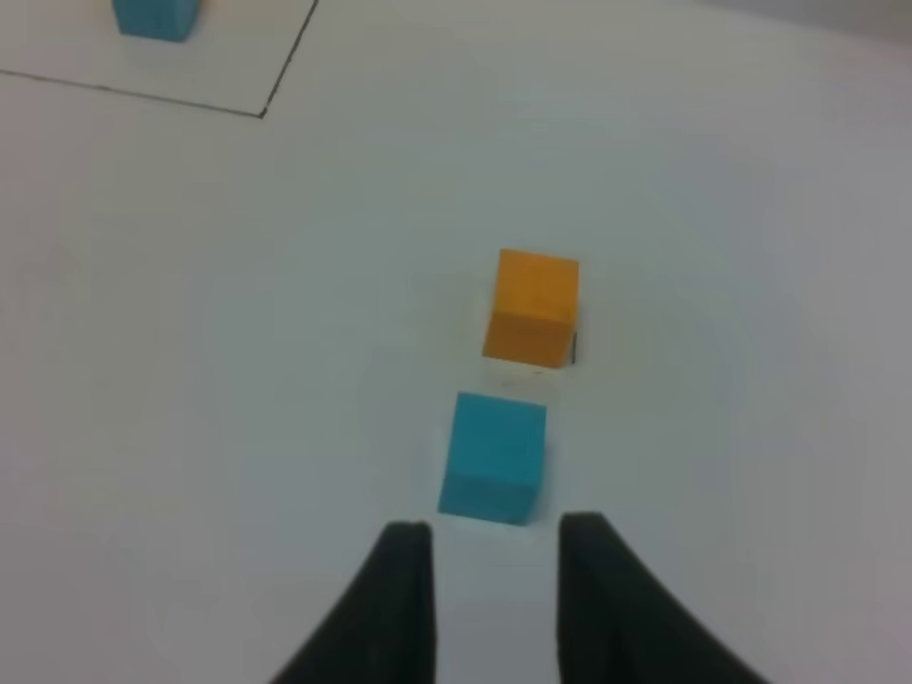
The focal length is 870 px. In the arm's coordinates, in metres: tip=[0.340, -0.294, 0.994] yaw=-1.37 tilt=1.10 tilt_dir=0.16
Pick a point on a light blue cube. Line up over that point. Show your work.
Light blue cube: at (492, 458)
Going straight down, the gripper lands: below the image
Error right in the image: about 0.034 m
Error up in the image: about 0.141 m
Image right, in the arm's axes = (cos(yaw), sin(yaw)) = (cos(-1.37), sin(-1.37)) = (0.199, -0.980)
Image up, in the arm's axes = (-sin(yaw), cos(yaw)) = (0.980, 0.199)
Move = error right * image right + error up * image up = 0.034 * (0.199, -0.980) + 0.141 * (0.980, 0.199) = (0.145, -0.005) m
Goal = tip + move = (0.340, -0.294) + (0.145, -0.005) = (0.485, -0.299) m
Distance to move = sqrt(0.145^2 + (-0.005)^2) = 0.145 m
Lined up before the move (within 0.02 m)? 0.145 >= 0.02, so no
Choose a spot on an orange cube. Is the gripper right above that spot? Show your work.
Orange cube: at (533, 308)
Going straight down, the gripper lands: below the image
Error right in the image: about 0.056 m
Error up in the image: about 0.221 m
Image right, in the arm's axes = (cos(yaw), sin(yaw)) = (cos(-1.37), sin(-1.37)) = (0.199, -0.980)
Image up, in the arm's axes = (-sin(yaw), cos(yaw)) = (0.980, 0.199)
Move = error right * image right + error up * image up = 0.056 * (0.199, -0.980) + 0.221 * (0.980, 0.199) = (0.228, -0.011) m
Goal = tip + move = (0.340, -0.294) + (0.228, -0.011) = (0.568, -0.305) m
Distance to move = sqrt(0.228^2 + (-0.011)^2) = 0.228 m
Lined up (within 0.02 m)? 0.228 >= 0.02, so no
